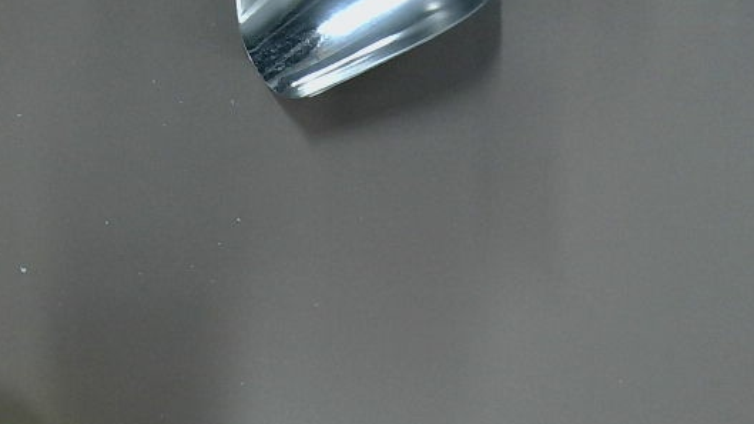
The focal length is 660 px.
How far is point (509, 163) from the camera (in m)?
0.344
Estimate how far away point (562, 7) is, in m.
0.345
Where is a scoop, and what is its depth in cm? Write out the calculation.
Position in the image: (368, 7)
Endpoints: (237, 21), (463, 21)
Span in the image = 463 - 237 = 226 px
Real span: about 11.3 cm
Distance from the camera = focal length * real span / span in the image = 660 * 11.3 / 226 = 33.0 cm
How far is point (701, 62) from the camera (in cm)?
34.2
